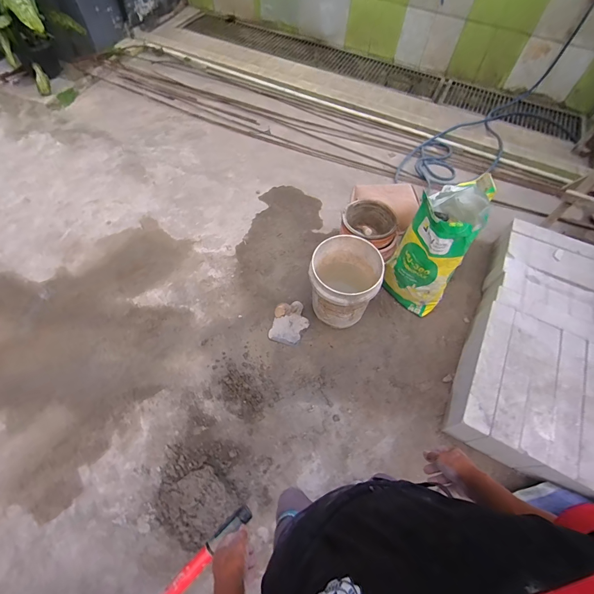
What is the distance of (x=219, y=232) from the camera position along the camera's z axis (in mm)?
1898

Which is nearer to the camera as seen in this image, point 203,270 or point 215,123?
point 203,270

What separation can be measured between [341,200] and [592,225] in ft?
5.446

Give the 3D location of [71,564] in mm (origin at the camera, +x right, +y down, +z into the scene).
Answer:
(-771, 914, 1106)

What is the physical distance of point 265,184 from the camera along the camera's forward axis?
2.174 meters

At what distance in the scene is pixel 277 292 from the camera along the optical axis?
169.7 cm

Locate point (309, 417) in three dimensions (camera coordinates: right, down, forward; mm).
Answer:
(52, 518, 1396)

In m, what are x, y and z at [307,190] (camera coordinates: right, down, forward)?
(0.073, -0.712, 2.169)

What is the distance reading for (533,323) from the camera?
1.470 meters

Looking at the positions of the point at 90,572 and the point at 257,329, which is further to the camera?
the point at 257,329

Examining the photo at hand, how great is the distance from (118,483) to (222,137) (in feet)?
7.286

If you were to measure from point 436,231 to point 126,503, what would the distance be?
156.0 cm

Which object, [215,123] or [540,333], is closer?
[540,333]

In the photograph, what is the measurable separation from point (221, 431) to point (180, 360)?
1.243 feet

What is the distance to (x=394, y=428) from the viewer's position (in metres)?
1.371

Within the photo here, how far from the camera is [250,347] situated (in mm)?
1554

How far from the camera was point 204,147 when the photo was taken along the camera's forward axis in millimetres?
2308

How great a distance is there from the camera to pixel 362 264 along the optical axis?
5.070 feet

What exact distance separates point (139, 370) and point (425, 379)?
1.292 meters

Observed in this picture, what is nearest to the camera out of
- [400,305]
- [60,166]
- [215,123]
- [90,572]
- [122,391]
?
[90,572]

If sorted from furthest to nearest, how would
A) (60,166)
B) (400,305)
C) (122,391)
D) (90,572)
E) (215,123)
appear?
1. (215,123)
2. (60,166)
3. (400,305)
4. (122,391)
5. (90,572)

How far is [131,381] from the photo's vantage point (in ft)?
4.666

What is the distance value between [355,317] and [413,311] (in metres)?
0.349
